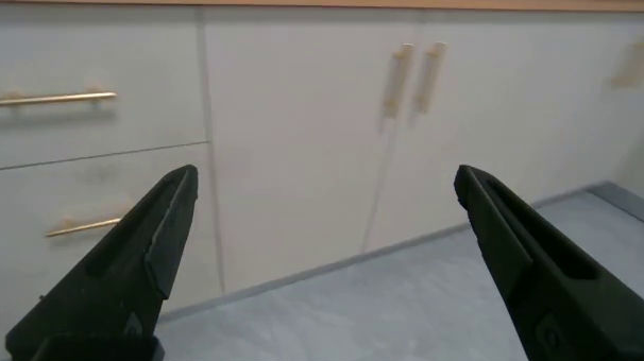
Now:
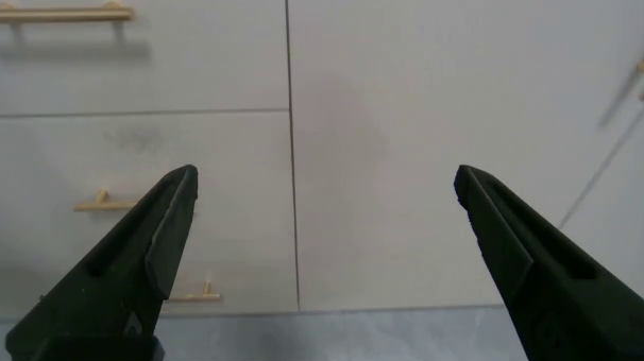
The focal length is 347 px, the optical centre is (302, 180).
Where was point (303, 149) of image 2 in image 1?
[217, 167]
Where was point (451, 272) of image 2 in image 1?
[321, 239]
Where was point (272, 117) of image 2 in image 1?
[196, 148]
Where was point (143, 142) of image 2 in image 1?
[103, 178]
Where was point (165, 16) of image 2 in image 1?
[129, 94]
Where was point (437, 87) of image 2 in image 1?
[291, 120]
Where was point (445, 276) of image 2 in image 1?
[319, 243]
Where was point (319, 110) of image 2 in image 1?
[225, 141]
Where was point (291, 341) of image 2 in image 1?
[220, 323]
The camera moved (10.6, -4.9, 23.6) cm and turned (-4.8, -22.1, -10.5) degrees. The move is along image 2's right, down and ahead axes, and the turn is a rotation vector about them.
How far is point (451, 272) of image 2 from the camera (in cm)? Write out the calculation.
Same point in image 1: (321, 239)
Lens distortion: small
Without the rotation = (321, 239) rotated by (4.8, 22.1, 10.5) degrees = (454, 229)
Shift in y = 229 - 272 = -43 px
Pixels from centre = 229 - 180 = 49 px
Depth = (focal length * move down - pixels from centre * move ahead) / shift = (347 * (-4.9) - 49 * 23.6) / (-43) = (-1700.3 - 1156.4) / (-43) = -2856.7 / (-43) = 66.4 cm
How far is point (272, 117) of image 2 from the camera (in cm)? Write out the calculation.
Same point in image 1: (196, 148)
Lens distortion: small
Without the rotation = (196, 148) rotated by (4.8, 22.1, 10.5) degrees = (342, 114)
Shift in x = 342 - 272 = 70 px
Pixels from centre = 342 - 302 = 40 px
Depth = (focal length * move right - pixels from centre * move ahead) / shift = (347 * 10.6 - 40 * 23.6) / 70 = (3678.2 - 944) / 70 = 2734.2 / 70 = 39.1 cm
